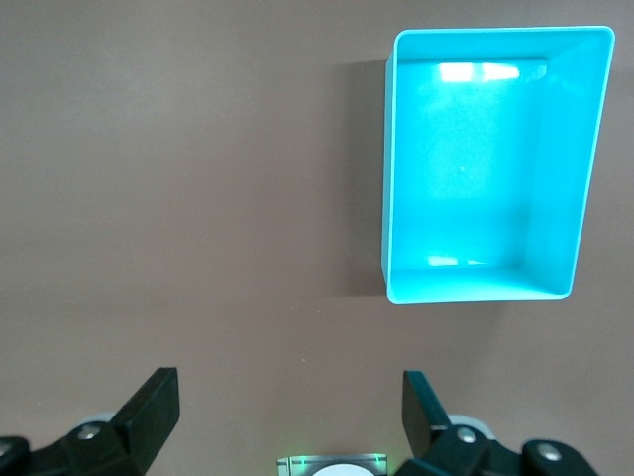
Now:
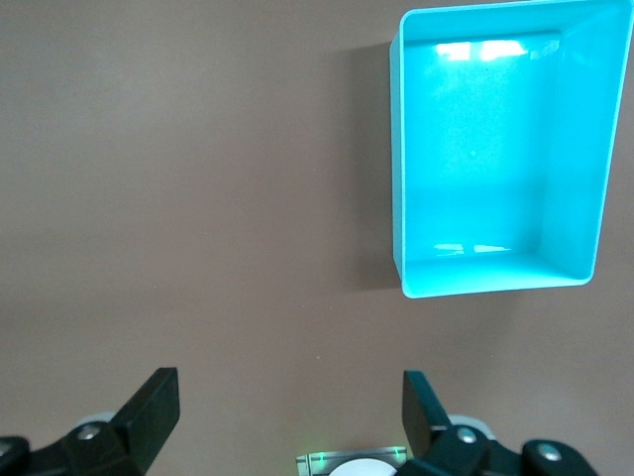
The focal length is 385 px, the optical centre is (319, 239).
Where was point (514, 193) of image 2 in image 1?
[500, 209]
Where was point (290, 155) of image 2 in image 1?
[286, 161]
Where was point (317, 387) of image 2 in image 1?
[301, 390]
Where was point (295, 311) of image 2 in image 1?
[284, 313]
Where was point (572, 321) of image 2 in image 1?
[552, 337]
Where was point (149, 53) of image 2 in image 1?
[156, 56]
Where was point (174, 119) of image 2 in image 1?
[177, 121]
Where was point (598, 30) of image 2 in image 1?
[581, 59]
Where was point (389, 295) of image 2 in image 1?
[376, 301]
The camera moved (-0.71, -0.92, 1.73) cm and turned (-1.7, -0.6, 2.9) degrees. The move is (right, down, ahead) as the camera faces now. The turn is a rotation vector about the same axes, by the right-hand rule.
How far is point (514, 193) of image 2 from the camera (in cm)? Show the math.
In image 1: (500, 209)
Lens distortion: small
Without the rotation = (500, 209) rotated by (1.7, 0.6, -2.9) degrees = (503, 188)
Shift in x = 503 - 514 = -11 px
Pixels from centre = 503 - 319 = 184 px
Depth = (focal length × move right - pixels from centre × move ahead) / shift = (385 × (-0.71) - 184 × 1.73) / (-11) = (-273.35 - 318.32) / (-11) = -591.67 / (-11) = 53.8 cm
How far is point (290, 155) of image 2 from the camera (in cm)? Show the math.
In image 1: (286, 161)
Lens distortion: small
Without the rotation = (286, 161) rotated by (1.7, 0.6, -2.9) degrees = (286, 151)
Shift in x = 286 - 290 = -4 px, too small to triangulate
Depth by eye ≈ 52.2 cm
